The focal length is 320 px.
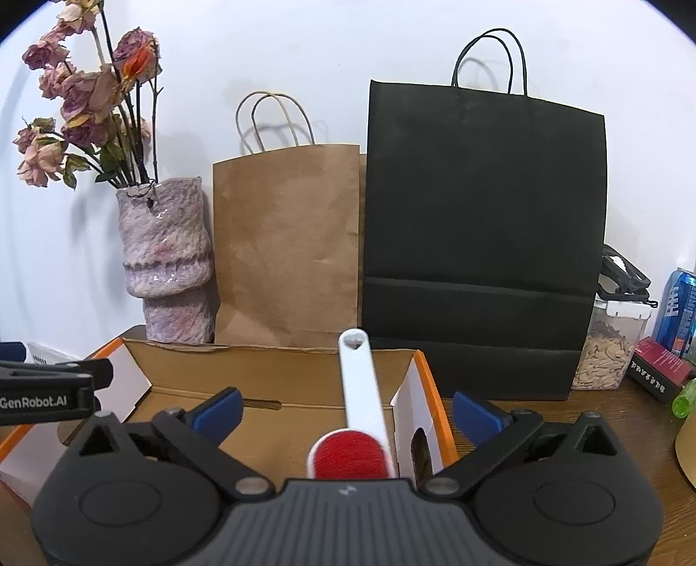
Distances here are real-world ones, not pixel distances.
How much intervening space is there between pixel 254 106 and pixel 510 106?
31.9cm

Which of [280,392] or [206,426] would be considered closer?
[206,426]

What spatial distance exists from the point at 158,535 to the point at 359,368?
0.734 ft

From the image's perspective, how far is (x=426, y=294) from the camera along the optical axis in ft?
1.015

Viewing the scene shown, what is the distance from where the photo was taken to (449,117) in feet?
0.827

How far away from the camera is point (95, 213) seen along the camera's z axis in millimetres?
477

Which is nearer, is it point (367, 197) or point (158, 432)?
point (158, 432)

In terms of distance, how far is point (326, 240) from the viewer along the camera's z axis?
352mm

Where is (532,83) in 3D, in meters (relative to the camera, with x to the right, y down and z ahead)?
(0.239, -0.302, 0.290)

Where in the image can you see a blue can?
(679, 309)

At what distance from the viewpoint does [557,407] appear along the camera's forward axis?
30.3 centimetres

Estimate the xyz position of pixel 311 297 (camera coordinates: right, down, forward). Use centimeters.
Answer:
(-4.4, -2.0, 36.7)

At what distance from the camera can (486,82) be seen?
30.6cm

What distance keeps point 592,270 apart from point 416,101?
0.795 ft

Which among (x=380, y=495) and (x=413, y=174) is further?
(x=413, y=174)

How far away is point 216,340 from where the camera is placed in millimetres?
426

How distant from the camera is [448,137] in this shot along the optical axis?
0.849 feet

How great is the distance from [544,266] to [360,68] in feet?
1.068
